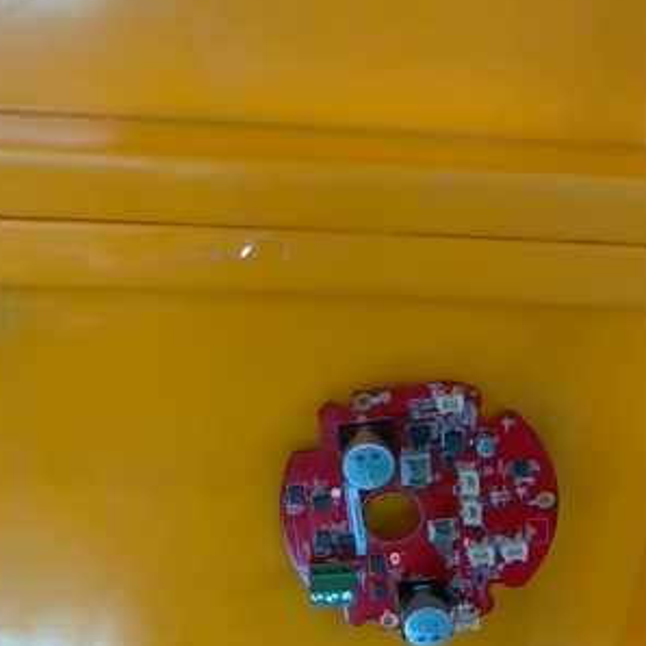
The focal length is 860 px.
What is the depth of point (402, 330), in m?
0.27
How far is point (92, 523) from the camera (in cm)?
28.7
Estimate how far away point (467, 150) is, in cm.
24.0
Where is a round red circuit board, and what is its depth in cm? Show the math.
Position in the image: (462, 506)
Edge pixels: (355, 622), (478, 393)
Size in pixels = √((478 - 355)² + (622 - 393)²) = 260 px
Actual size ≈ 9.0 cm
Depth = focal length × actual size / size in pixels = 860 × 9.0 / 260 = 29.8 cm
